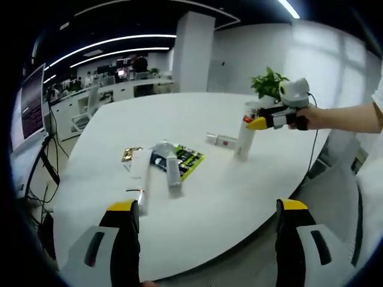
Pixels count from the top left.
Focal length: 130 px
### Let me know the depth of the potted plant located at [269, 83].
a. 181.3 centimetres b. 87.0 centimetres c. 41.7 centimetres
b

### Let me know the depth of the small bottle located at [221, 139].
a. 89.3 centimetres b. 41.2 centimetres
b

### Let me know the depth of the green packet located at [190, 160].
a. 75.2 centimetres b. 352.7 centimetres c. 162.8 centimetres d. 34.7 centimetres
d

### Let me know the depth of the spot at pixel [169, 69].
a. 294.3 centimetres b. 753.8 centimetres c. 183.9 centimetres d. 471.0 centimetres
d

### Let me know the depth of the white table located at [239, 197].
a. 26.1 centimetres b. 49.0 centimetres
a

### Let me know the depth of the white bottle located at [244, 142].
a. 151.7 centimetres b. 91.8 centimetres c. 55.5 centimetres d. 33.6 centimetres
d

